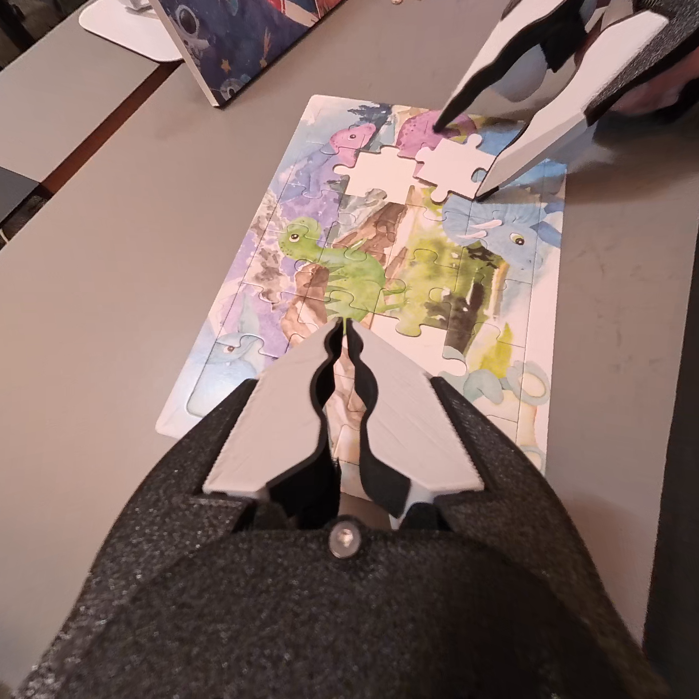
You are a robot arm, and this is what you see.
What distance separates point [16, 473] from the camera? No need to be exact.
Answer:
About 17 cm.
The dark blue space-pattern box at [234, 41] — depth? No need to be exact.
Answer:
It's roughly 25 cm from the lens.
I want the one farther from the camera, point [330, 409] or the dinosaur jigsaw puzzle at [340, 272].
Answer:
The dinosaur jigsaw puzzle at [340, 272] is further.
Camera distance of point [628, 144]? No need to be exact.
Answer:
The depth is 22 cm.
